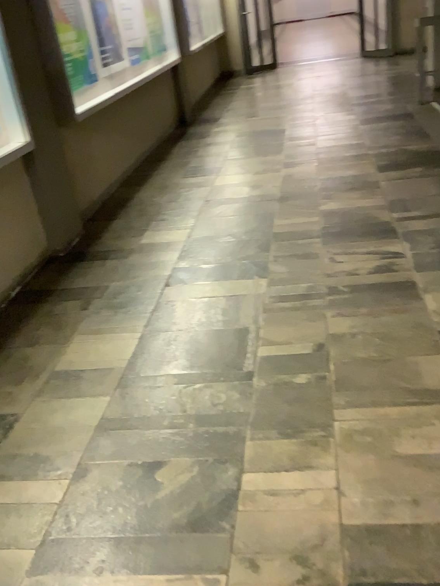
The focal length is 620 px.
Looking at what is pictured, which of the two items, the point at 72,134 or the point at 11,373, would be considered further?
the point at 72,134

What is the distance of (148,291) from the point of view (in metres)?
3.39

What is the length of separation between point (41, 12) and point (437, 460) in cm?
342

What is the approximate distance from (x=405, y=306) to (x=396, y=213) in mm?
1301

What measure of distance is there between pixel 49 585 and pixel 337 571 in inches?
30.7

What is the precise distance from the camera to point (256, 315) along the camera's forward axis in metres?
2.96

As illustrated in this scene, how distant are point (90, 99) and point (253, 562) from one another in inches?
151

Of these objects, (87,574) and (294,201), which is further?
(294,201)

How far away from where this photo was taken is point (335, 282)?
10.4 feet

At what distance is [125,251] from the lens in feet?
13.2

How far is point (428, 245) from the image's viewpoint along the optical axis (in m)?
3.42

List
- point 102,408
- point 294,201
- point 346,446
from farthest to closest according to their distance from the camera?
1. point 294,201
2. point 102,408
3. point 346,446

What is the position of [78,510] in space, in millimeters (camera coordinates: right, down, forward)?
(-442, 680, 1947)

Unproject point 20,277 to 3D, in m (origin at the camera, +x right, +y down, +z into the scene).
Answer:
(-1.19, -0.09, 3.70)

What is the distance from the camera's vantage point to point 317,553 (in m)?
1.66

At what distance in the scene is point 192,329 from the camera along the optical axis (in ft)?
9.60

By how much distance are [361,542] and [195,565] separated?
1.50ft

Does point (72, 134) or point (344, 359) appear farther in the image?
point (72, 134)

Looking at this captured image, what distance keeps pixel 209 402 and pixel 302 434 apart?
0.42m

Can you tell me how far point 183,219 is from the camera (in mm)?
4446

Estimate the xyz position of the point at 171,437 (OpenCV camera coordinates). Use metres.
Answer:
(-0.17, 0.52, 2.21)

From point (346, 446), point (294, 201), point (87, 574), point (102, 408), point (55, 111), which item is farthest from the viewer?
point (294, 201)

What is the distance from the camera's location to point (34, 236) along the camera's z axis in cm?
388
